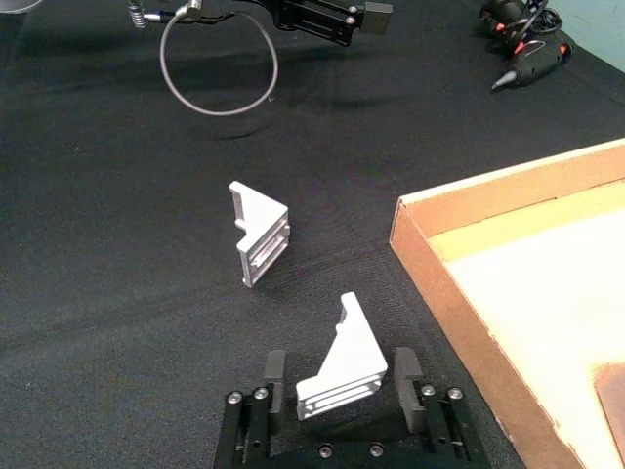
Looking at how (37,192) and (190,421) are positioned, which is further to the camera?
(37,192)

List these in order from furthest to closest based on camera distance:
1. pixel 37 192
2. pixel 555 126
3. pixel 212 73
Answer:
pixel 212 73
pixel 555 126
pixel 37 192

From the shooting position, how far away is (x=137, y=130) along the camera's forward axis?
319 mm

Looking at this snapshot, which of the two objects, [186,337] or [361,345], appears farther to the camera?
[186,337]

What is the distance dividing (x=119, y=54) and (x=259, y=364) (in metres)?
0.370

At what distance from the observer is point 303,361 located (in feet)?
0.649

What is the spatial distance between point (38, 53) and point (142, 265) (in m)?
0.322

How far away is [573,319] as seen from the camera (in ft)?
0.700

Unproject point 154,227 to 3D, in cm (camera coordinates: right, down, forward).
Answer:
(-10.4, -0.5, 25.4)

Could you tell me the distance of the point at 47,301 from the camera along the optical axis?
218 mm

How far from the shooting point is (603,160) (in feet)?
0.846

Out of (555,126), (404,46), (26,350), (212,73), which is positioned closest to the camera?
(26,350)

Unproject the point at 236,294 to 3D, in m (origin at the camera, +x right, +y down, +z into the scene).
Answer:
(-0.043, 0.034, 0.222)

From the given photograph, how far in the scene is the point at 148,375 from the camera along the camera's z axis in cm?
19.2

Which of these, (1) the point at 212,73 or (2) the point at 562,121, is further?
(1) the point at 212,73

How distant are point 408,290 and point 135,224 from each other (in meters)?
0.181

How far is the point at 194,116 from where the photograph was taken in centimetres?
33.0

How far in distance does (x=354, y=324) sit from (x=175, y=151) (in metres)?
0.209

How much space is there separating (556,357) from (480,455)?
0.115 meters

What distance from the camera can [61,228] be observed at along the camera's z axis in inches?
9.93

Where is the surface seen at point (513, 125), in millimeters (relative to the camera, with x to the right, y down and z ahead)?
(175, -95, 331)

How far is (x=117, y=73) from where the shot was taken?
14.73 inches

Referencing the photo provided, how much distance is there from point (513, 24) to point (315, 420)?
411 mm
